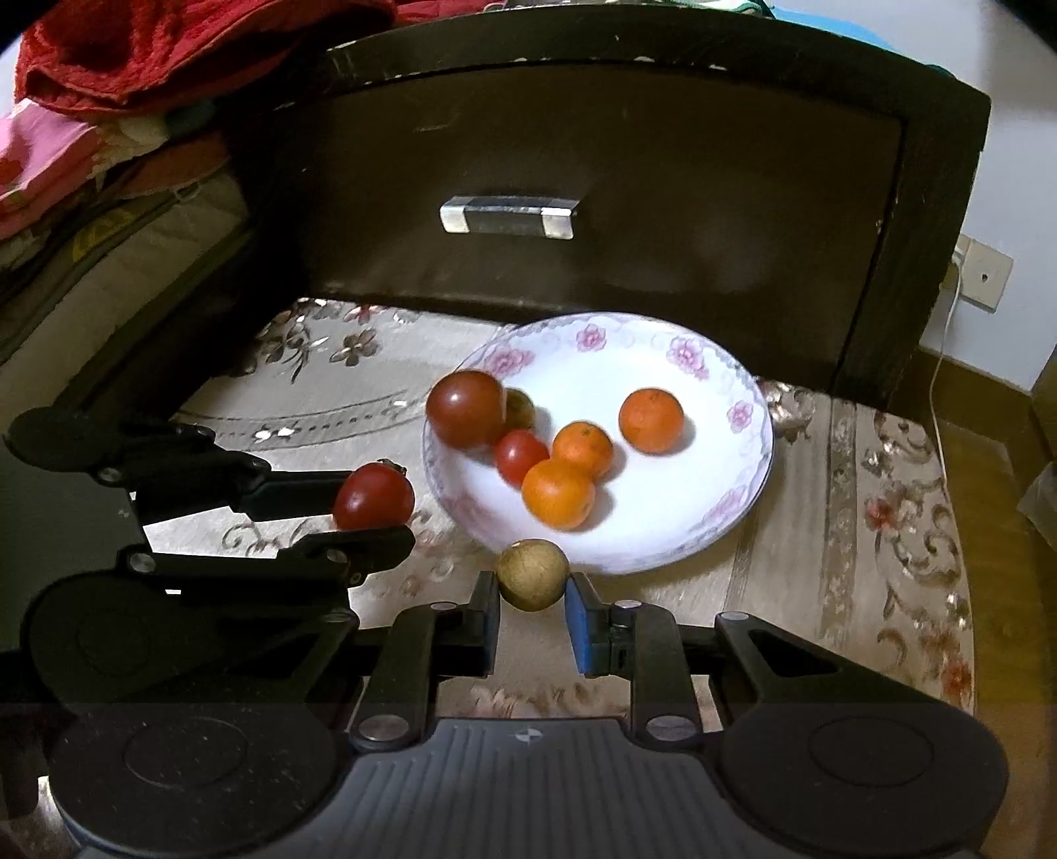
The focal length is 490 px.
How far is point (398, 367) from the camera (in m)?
0.340
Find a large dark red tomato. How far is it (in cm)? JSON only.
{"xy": [376, 496], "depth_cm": 17.5}
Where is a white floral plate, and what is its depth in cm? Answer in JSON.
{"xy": [658, 511], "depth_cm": 23.4}
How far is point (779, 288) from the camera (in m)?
0.253
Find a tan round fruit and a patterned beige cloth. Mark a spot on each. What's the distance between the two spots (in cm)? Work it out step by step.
Tan round fruit: pixel (530, 567), depth ~ 13.5 cm
Patterned beige cloth: pixel (845, 553), depth ~ 20.9 cm
Difference across the image ~ 16.1 cm
Depth difference = 20.9 - 13.5 = 7.4 cm
Total distance = sqrt(difference across the image**2 + depth difference**2) = sqrt(16.1**2 + 7.4**2) = 17.7 cm
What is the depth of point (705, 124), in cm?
19.8
